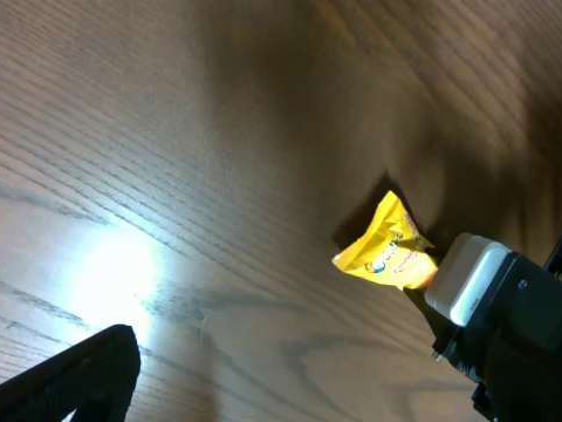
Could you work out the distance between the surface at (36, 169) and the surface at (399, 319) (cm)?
27.8
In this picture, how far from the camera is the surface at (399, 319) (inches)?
12.1
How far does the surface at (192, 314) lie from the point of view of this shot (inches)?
10.8
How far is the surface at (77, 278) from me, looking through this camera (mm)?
255
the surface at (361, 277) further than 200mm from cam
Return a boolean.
true
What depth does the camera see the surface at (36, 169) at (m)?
0.237
